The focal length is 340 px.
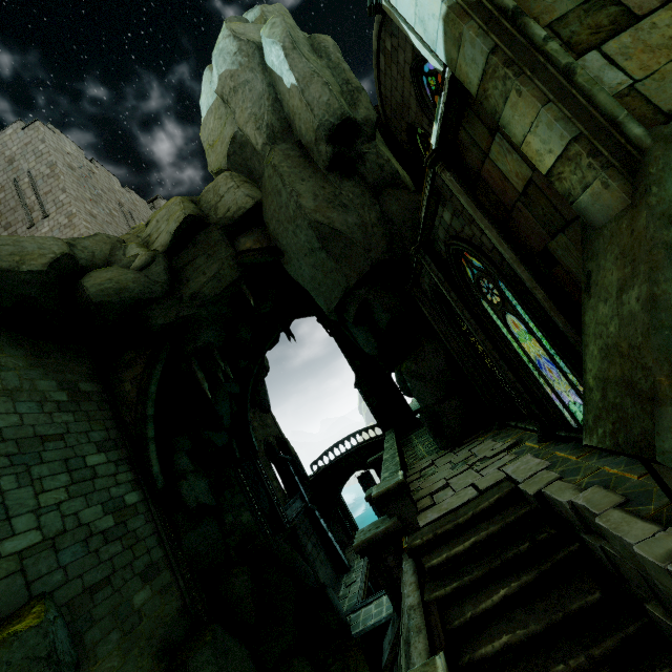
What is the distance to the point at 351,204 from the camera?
1274cm

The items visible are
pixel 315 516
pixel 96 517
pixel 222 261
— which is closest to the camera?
pixel 96 517

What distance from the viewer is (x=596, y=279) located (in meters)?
2.83

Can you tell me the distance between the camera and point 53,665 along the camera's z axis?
686 cm

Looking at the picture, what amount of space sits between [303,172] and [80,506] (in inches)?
543

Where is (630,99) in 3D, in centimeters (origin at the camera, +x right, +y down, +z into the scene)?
(220, -177, 251)

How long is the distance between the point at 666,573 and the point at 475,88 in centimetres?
499

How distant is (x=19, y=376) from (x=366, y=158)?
14462 mm

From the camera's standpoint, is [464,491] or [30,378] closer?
[464,491]

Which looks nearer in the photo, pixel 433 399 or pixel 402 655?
pixel 402 655

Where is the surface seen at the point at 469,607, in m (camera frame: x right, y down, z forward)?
(2.09, 4.24, 5.25)

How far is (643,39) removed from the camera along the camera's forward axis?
8.45 ft

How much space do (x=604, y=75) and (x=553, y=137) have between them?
0.48 m

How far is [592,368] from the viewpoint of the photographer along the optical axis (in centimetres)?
278

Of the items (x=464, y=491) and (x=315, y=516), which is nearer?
(x=464, y=491)

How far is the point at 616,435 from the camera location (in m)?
2.42

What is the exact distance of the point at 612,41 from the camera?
2611 millimetres

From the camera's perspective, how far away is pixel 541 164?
3051 mm

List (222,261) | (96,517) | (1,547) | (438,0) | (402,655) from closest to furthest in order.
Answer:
1. (438,0)
2. (402,655)
3. (1,547)
4. (96,517)
5. (222,261)

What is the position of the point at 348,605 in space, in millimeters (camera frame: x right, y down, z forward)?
(761, 16983, 21188)

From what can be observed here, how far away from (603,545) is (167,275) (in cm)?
1570

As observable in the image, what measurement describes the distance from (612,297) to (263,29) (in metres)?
16.2

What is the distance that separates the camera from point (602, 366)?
266cm
